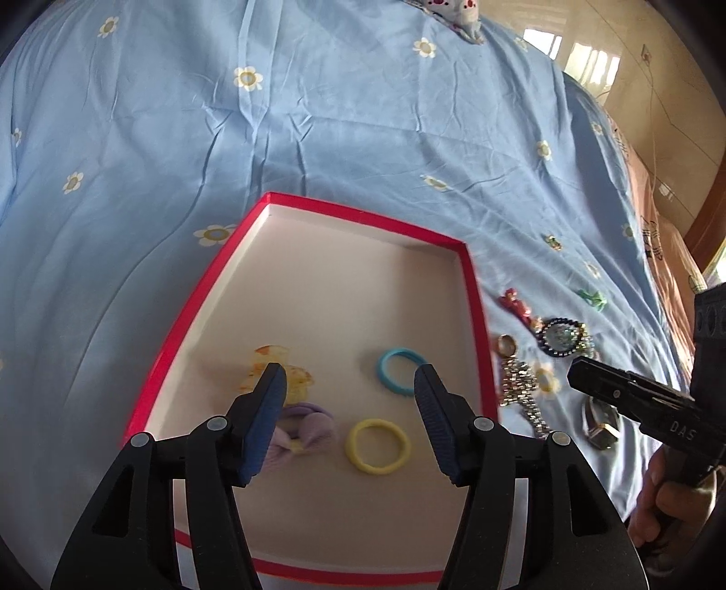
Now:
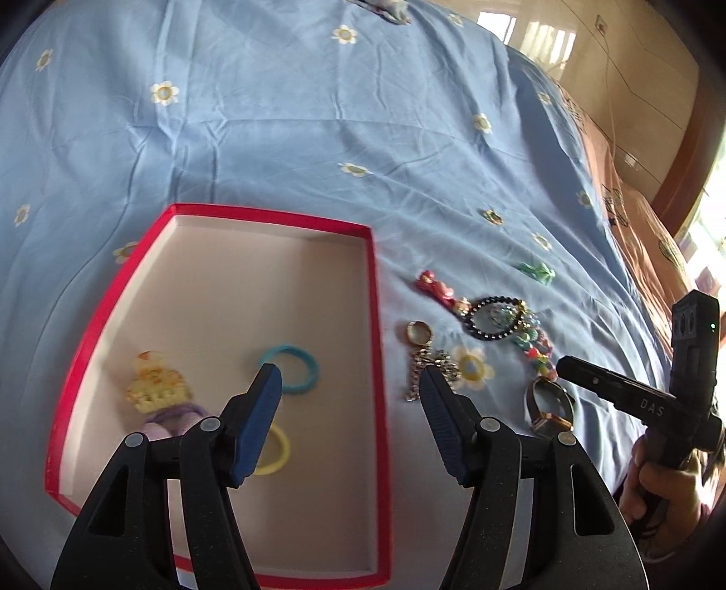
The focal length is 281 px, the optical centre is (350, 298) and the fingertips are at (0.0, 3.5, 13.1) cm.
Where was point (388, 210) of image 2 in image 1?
[472, 227]
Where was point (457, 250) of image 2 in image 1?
[531, 272]
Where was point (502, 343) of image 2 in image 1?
[566, 360]
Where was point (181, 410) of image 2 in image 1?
[302, 410]
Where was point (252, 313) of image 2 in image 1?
[363, 314]
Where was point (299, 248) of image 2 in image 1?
[399, 254]
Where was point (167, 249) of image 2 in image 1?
[260, 238]
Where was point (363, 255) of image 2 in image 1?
[459, 269]
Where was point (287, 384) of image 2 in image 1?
[403, 385]
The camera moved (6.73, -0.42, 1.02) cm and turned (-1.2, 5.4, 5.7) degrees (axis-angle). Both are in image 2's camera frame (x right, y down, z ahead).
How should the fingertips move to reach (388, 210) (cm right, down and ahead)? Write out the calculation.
Match in image 1: (472, 227)
Lens distortion: too large to triangulate
Estimated depth ≈ 31.4 cm
Right of the camera ≈ 4.4 cm
Down from the camera ≈ -10.2 cm
From the fingertips = (right, down, depth) - fingertips = (4.4, -10.2, 31.4) - (0.0, 3.5, 13.1) = (4.4, -13.7, 18.3) cm
Would the fingertips close on that exact spot? no
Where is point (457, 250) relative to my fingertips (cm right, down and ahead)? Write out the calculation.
Match in image 1: (531, 272)
Lens distortion: too large to triangulate
Estimated depth ≈ 29.5 cm
Right of the camera ≈ 12.0 cm
Down from the camera ≈ -5.4 cm
From the fingertips = (right, down, depth) - fingertips = (12.0, -5.4, 29.5) - (0.0, 3.5, 13.1) = (12.0, -8.9, 16.4) cm
Would the fingertips close on that exact spot? no
